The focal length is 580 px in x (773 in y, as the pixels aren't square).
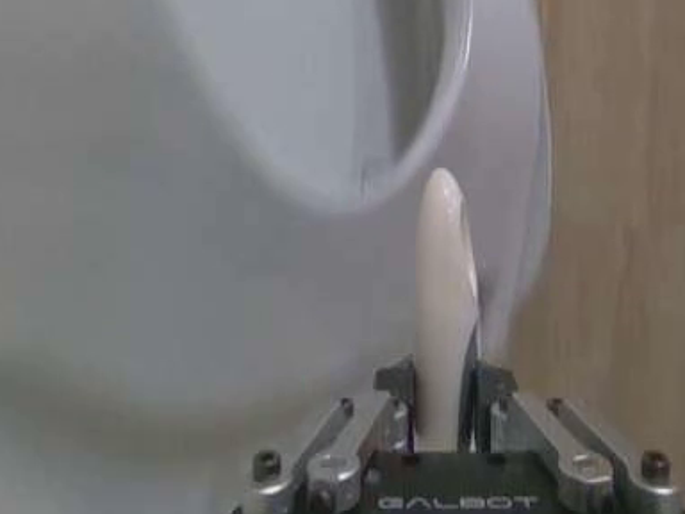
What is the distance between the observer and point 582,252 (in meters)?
0.66

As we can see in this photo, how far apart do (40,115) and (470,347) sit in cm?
13.4

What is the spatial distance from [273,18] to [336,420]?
19.8 cm

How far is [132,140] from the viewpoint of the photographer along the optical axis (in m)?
0.18

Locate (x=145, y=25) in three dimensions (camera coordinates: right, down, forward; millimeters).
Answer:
(-58, -52, 177)

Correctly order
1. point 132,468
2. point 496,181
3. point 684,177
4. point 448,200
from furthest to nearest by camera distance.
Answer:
point 684,177 → point 496,181 → point 132,468 → point 448,200

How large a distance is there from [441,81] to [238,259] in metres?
0.15

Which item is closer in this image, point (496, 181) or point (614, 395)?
point (496, 181)

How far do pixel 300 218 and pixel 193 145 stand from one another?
53mm

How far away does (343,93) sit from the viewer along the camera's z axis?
0.33 meters

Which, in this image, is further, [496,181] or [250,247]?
[496,181]

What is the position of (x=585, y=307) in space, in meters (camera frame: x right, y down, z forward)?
(0.288, 0.046, 0.659)

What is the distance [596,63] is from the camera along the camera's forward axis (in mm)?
638

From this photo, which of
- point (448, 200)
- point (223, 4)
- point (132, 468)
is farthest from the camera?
point (223, 4)

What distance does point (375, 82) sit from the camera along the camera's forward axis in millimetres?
345

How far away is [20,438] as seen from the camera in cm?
18.8

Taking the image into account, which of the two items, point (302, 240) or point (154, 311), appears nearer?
point (154, 311)

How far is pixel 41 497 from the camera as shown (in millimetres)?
199

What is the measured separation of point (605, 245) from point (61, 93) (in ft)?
1.99

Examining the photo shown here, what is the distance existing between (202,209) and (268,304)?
0.05m

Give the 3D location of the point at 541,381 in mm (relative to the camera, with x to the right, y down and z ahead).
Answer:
(247, 116, 702)

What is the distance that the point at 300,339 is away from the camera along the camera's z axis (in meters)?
0.26

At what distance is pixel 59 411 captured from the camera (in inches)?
7.58
